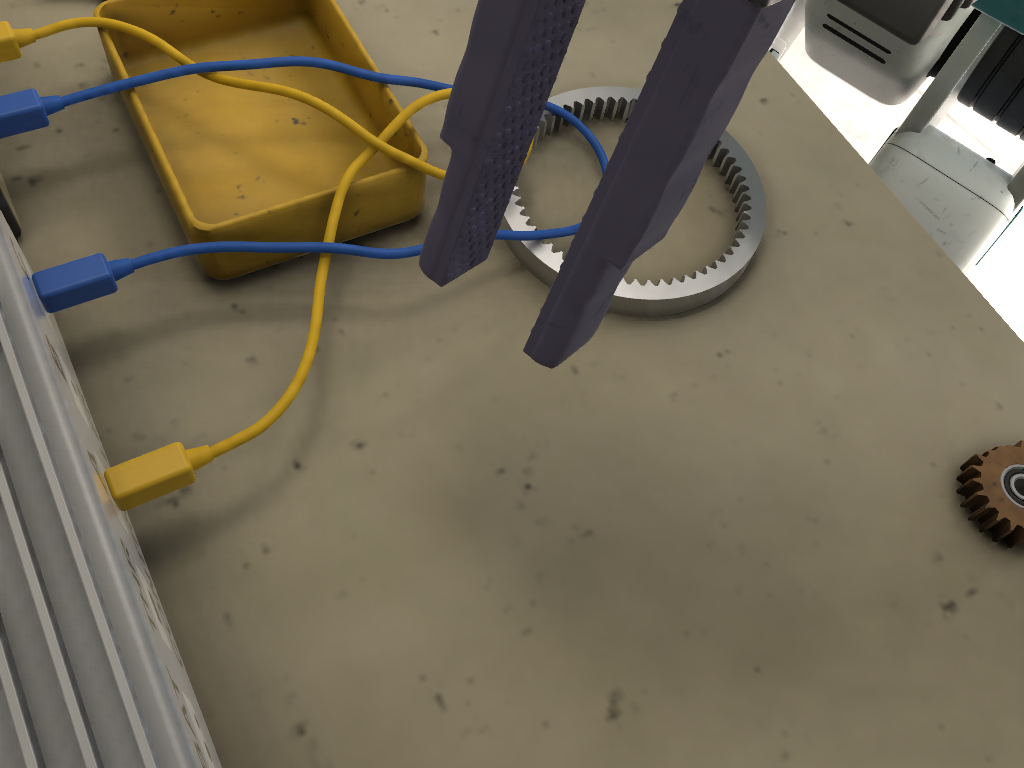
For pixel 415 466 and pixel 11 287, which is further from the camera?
pixel 415 466

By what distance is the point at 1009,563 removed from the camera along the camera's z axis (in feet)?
1.351

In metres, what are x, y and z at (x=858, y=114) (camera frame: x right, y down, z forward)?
(0.618, -0.481, 1.717)

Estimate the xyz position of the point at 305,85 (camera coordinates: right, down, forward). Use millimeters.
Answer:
(-106, -154, 495)

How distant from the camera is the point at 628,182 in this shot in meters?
0.234

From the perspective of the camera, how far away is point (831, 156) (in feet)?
1.710

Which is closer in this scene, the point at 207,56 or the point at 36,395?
the point at 36,395

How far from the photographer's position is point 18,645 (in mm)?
267

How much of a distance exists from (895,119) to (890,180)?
39.98 inches

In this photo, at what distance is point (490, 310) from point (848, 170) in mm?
220

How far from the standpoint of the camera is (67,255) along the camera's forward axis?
432mm

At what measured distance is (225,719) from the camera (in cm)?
34.4

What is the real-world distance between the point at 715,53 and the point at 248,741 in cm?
27.5

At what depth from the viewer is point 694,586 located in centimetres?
39.0

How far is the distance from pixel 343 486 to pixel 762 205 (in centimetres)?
24.8

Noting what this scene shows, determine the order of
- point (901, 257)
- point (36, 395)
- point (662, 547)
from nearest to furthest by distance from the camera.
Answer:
1. point (36, 395)
2. point (662, 547)
3. point (901, 257)

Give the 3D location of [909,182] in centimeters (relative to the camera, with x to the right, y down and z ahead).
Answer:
(33.7, -17.1, 81.6)

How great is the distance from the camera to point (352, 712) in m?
0.350

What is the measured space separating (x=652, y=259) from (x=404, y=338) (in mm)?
130

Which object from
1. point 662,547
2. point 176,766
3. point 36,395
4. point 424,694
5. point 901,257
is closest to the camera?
point 176,766

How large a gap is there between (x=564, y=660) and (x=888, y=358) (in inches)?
8.56

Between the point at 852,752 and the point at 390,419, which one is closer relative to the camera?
the point at 852,752

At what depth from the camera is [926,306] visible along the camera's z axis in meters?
0.477
